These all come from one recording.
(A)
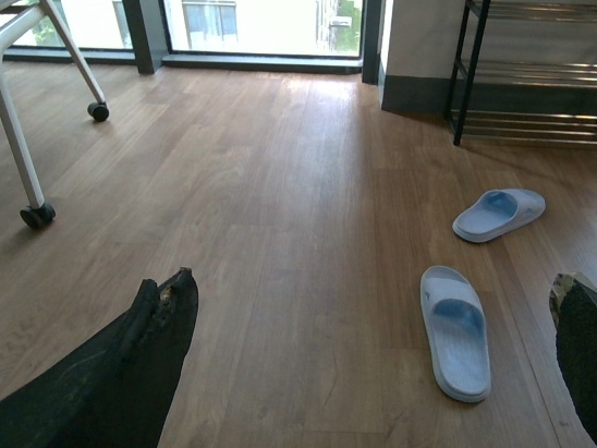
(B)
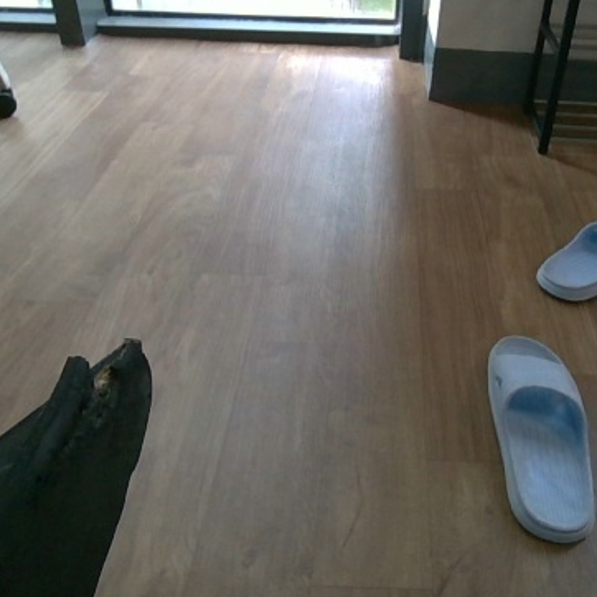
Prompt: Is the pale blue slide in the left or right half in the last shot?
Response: Right.

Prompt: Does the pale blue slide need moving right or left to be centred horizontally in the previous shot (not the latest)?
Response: Left.

